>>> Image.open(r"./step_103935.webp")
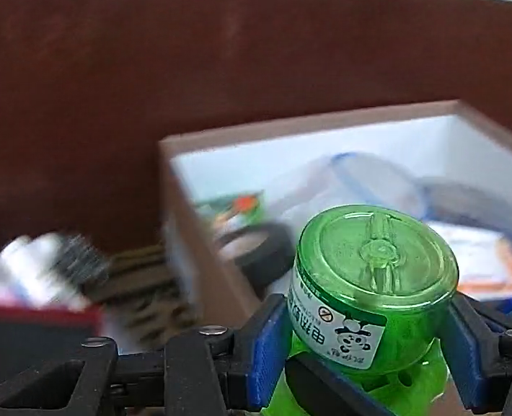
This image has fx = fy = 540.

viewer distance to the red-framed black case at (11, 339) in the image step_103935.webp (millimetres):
321
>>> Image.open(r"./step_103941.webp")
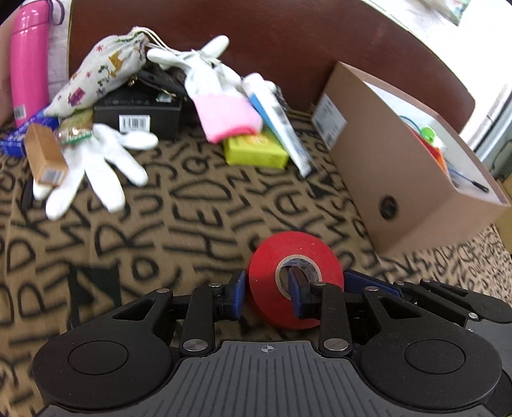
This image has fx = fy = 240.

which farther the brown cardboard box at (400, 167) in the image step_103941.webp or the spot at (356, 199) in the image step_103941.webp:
spot at (356, 199) in the image step_103941.webp
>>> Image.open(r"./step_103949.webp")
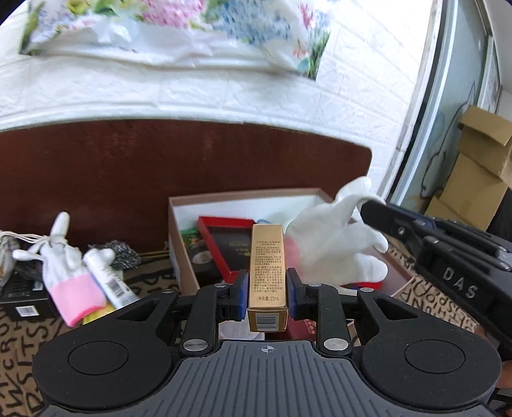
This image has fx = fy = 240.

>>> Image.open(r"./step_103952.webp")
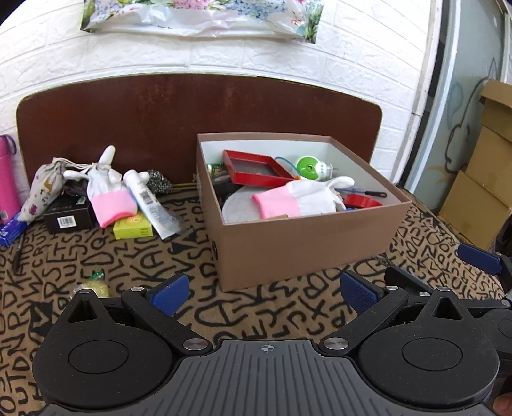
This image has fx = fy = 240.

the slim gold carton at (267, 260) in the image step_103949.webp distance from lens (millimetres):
134
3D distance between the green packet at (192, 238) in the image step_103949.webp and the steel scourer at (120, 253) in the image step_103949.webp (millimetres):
119
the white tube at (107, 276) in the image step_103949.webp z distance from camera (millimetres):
256
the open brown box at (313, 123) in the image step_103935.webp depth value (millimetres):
451
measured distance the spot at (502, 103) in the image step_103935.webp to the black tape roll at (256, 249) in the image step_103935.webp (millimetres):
342
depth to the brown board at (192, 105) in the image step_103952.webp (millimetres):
385
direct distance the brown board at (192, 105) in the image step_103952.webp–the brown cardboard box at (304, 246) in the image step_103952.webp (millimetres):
313
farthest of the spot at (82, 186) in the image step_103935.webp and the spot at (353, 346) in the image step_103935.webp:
spot at (82, 186) in the image step_103935.webp
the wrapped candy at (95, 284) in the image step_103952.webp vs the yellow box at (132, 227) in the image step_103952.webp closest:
wrapped candy
